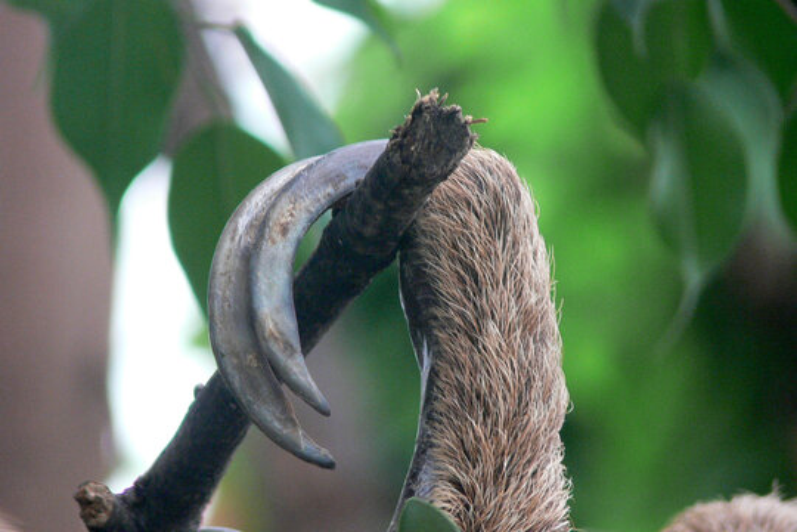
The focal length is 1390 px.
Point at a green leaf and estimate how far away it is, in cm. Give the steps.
Location: (697, 181)
Edges: (689, 86), (701, 281)
Size in the image = sqrt((701 - 689)^2 + (281 - 86)^2) = 195 px
Real size: about 6.0 cm
Depth = focal length * real size / size in the image = 1390 * 6.0 / 195 = 42.8 cm
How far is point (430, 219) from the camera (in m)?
0.332
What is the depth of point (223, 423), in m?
0.305
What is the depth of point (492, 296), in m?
0.333
